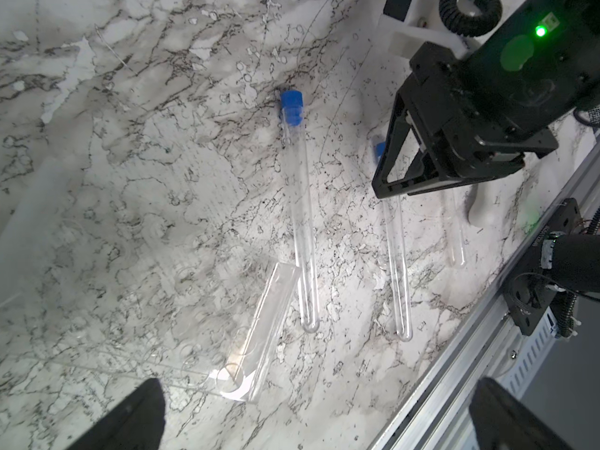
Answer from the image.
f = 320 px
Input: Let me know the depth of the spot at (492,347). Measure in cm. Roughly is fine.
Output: 33 cm
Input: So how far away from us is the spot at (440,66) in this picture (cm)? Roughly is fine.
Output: 17 cm
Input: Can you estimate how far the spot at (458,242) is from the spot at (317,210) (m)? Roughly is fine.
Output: 0.16 m
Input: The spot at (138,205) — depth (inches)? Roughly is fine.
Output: 7 in
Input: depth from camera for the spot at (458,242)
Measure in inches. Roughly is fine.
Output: 12 in
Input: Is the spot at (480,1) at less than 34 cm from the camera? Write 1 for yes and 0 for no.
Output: 1
